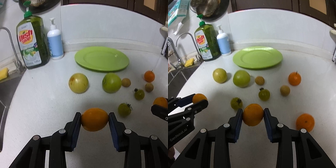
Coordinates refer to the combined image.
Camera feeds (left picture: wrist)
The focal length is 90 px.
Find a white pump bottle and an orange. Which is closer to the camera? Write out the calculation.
White pump bottle: pixel (55, 43), depth ≈ 29.5 cm
Orange: pixel (94, 119), depth ≈ 10.5 cm
Compare the depths: 10.5 < 29.5
Closer to the camera: orange
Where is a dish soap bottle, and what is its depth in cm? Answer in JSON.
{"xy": [32, 43], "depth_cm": 23.5}
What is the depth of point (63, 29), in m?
0.34
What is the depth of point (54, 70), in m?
0.30
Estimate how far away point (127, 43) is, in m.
0.45
